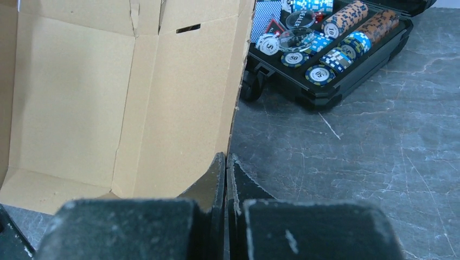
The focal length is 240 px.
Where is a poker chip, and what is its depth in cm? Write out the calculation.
Position in the image: (320, 75)
Edge pixels: (311, 66), (328, 83)
Size in the image = √((328 - 311)² + (83 - 66)²) = 24 px
True size ≈ 3.6 cm
Depth = focal length × true size / size in the image = 240 × 3.6 / 24 = 36.0 cm
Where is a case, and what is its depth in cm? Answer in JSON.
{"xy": [266, 70], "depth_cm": 37.8}
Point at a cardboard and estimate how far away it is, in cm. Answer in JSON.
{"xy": [122, 73], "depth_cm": 34.6}
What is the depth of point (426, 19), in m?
0.415
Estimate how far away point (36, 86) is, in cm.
33.7
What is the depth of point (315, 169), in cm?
32.0
